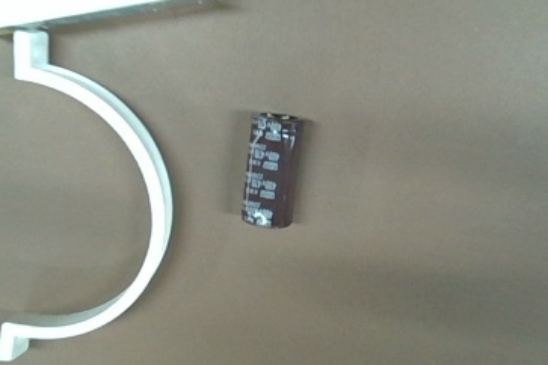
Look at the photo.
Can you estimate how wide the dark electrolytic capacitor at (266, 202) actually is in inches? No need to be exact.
1 inch
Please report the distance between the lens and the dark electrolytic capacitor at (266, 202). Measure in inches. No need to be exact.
13 inches
